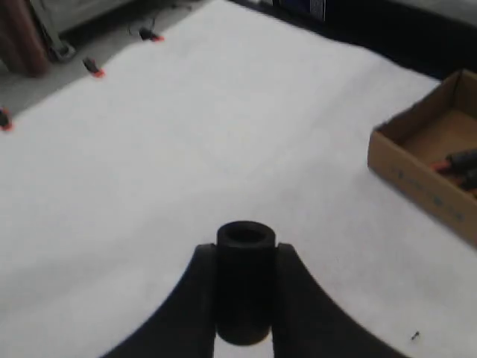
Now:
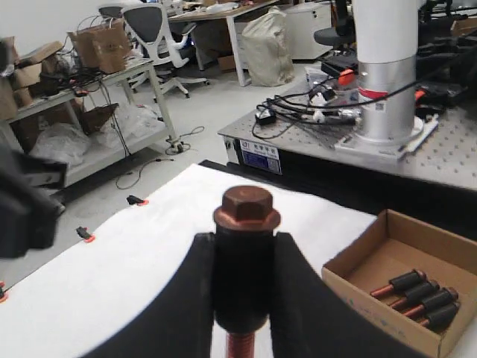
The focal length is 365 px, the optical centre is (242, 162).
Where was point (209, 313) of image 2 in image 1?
on the gripper
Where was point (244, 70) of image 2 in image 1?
out of view
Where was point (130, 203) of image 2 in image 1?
[144, 38]
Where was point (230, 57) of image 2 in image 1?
out of view
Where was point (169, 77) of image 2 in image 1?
out of view
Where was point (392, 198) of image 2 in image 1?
[464, 61]
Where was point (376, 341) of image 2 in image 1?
on the gripper
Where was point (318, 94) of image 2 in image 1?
out of view
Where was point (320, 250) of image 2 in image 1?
[365, 114]
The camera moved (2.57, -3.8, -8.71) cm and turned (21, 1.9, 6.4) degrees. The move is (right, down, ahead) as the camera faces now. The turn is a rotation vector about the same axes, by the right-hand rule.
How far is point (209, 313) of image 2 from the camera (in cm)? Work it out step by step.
Match in image 1: it moves with the camera, so can't triangulate
Depth: about 10.5 cm
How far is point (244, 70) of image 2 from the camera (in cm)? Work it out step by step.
Match in image 1: out of view, so can't triangulate
Depth: about 392.4 cm
